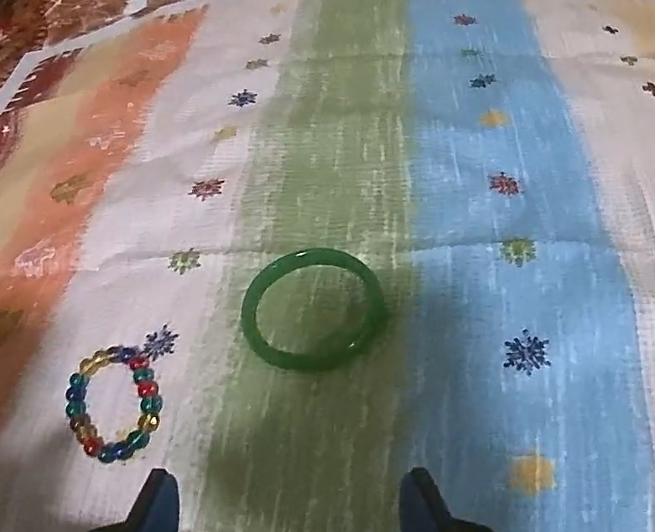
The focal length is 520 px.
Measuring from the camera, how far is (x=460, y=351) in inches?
9.34

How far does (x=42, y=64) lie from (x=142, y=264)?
1.609 ft

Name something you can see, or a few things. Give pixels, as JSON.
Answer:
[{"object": "green bangle", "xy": [314, 310]}, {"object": "multicoloured bead bracelet", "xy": [116, 403]}]

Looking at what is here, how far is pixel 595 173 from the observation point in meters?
0.294

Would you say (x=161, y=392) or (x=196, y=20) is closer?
(x=161, y=392)

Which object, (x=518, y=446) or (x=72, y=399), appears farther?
(x=72, y=399)

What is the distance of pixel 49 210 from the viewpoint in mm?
371

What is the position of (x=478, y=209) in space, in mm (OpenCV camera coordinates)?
(87, -35, 291)

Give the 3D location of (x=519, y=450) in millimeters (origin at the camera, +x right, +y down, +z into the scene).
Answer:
(84, 76, 201)

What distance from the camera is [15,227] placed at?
0.371m

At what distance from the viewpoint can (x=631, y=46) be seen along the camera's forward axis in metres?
0.391

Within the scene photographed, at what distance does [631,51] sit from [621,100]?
0.102 meters

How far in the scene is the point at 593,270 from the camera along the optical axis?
250 millimetres

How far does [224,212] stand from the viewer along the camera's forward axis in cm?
32.5

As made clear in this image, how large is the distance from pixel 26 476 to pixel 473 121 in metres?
0.358

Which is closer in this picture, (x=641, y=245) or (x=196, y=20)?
(x=641, y=245)

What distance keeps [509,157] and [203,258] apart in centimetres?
20.2

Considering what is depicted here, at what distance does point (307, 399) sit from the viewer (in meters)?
0.234
